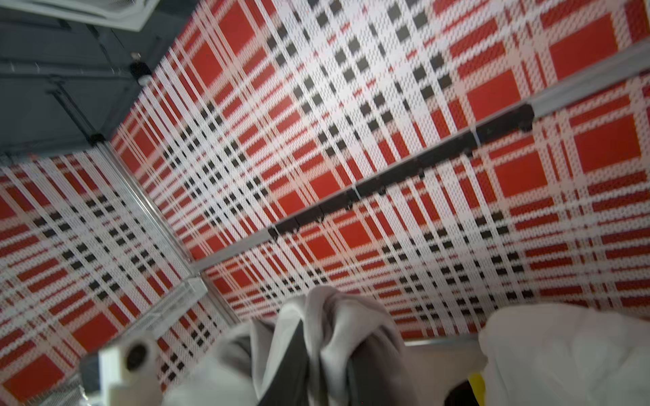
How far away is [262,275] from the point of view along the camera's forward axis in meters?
0.78

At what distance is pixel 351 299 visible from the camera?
0.322 ft

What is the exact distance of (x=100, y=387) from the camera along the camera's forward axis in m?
0.18

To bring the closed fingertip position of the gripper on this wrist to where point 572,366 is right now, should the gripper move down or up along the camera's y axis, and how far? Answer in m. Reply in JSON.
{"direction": "down", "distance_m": 0.146}

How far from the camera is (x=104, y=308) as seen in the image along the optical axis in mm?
642

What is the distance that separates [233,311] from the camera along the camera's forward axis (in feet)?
3.02

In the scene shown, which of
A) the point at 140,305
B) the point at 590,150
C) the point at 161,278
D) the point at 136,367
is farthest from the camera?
the point at 161,278

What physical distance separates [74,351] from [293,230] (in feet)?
2.04

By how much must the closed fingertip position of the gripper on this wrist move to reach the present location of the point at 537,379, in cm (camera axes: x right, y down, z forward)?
(27.1, 17.0, 20.0)

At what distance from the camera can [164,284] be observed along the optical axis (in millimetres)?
779

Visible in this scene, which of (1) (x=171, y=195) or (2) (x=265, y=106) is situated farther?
(1) (x=171, y=195)

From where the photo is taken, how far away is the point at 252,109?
542 mm

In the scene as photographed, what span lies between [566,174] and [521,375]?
0.32 meters

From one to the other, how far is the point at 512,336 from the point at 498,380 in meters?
0.07

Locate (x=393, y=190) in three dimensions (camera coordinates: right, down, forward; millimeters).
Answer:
(147, -18, 514)

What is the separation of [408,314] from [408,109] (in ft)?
1.75

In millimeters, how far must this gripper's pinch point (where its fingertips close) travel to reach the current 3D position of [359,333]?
18

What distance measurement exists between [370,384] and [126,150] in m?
1.00

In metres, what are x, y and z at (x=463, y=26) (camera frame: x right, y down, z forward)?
(0.216, -0.260, 0.365)

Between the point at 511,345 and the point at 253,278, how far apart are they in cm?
71.3

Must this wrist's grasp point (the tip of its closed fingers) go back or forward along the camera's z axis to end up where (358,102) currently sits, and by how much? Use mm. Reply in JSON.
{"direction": "forward", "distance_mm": 365}

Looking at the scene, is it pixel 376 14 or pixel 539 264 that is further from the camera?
pixel 539 264

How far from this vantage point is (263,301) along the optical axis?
842 mm

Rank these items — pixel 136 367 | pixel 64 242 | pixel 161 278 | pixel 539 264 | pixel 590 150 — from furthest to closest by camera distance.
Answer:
pixel 161 278 > pixel 64 242 > pixel 539 264 > pixel 590 150 > pixel 136 367

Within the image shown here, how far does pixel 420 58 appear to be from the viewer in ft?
1.31

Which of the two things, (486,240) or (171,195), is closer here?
(486,240)

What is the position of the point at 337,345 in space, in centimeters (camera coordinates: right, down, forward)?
(0.3, 4.6, 7.7)
